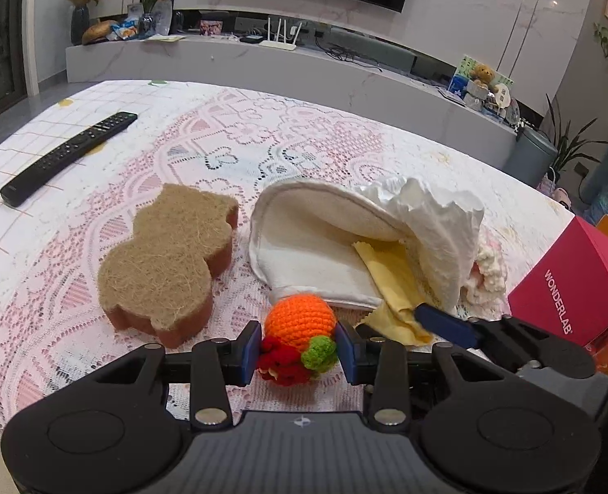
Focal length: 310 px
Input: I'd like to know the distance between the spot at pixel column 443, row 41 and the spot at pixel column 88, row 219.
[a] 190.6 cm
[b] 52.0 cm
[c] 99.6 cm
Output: a
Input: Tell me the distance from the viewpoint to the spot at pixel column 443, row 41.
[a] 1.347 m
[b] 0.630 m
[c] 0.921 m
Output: a
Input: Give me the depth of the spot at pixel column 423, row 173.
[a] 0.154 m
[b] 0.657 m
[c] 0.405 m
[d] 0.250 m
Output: c
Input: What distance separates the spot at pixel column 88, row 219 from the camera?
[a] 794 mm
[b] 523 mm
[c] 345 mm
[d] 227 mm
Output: d
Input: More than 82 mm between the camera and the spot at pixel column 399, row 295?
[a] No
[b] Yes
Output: b
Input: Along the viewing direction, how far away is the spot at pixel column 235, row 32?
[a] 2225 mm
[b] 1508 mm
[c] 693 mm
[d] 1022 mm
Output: b
